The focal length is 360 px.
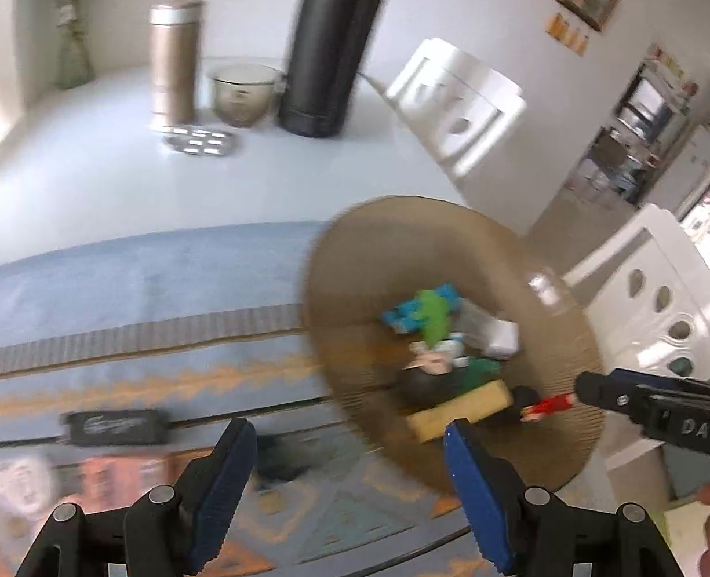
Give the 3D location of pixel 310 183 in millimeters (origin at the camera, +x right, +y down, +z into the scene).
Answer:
(-52, -129, 420)

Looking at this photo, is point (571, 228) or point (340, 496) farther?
point (571, 228)

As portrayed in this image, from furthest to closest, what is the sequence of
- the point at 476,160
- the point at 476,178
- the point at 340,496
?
1. the point at 476,178
2. the point at 476,160
3. the point at 340,496

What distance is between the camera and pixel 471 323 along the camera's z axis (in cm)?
29.4

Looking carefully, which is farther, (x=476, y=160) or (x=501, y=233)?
(x=476, y=160)

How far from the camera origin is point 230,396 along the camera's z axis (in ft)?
0.77

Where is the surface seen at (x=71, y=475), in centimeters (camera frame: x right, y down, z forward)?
(-19.4, 11.9, 15.9)

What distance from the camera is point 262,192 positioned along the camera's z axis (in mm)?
387

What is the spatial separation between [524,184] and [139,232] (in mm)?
1487

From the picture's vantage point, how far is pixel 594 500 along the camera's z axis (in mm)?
245

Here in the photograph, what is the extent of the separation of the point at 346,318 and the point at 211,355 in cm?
10.9

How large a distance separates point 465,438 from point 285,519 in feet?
0.52

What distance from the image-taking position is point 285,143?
470 mm

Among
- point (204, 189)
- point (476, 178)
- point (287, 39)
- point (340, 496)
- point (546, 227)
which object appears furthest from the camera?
point (546, 227)

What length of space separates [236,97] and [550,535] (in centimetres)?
51.3

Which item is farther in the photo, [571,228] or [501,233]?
[571,228]

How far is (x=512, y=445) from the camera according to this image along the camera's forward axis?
0.24 meters

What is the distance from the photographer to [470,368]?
10.57 inches

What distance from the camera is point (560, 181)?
55.55 inches

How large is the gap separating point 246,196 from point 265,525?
32.3cm

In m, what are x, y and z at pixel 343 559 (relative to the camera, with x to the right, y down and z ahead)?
(-0.007, 0.173, 0.180)

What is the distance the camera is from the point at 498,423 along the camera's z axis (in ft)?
0.83

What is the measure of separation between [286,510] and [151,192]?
34.8 centimetres
